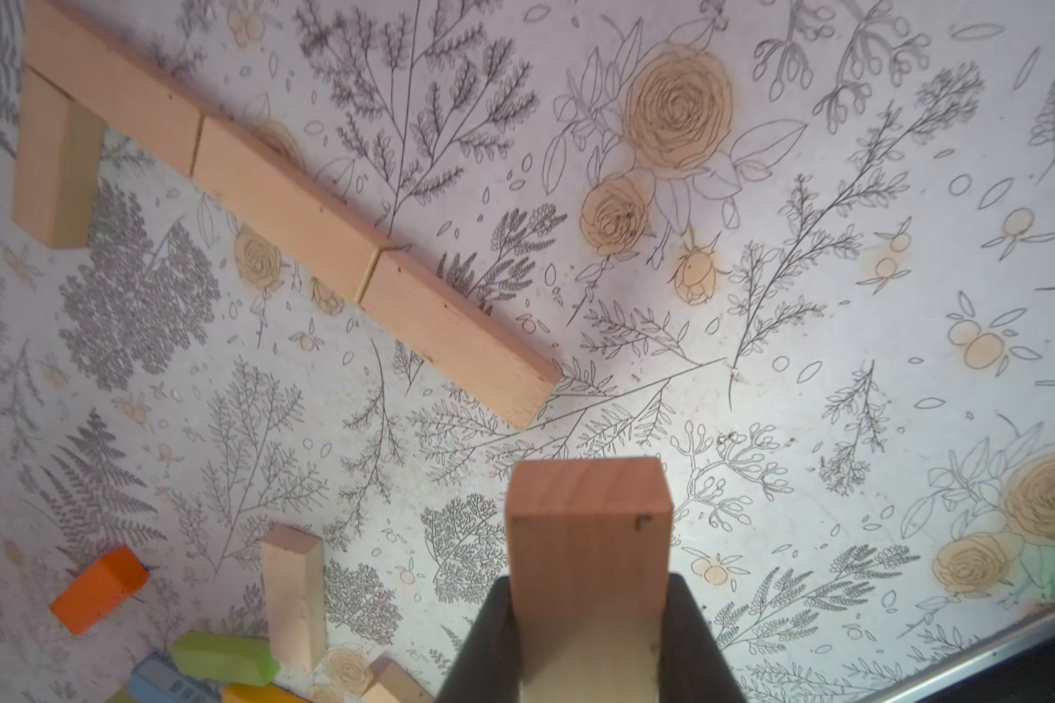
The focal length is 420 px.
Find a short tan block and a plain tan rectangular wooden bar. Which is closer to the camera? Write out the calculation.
Short tan block: at (397, 700), depth ≈ 25.9 cm
Plain tan rectangular wooden bar: at (588, 511), depth ≈ 7.7 cm
Depths: 7.7 < 25.9
Answer: plain tan rectangular wooden bar
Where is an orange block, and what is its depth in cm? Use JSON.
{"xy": [115, 576], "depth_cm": 28.3}
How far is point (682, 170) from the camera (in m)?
0.159
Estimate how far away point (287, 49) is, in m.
0.176
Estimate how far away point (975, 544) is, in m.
0.176
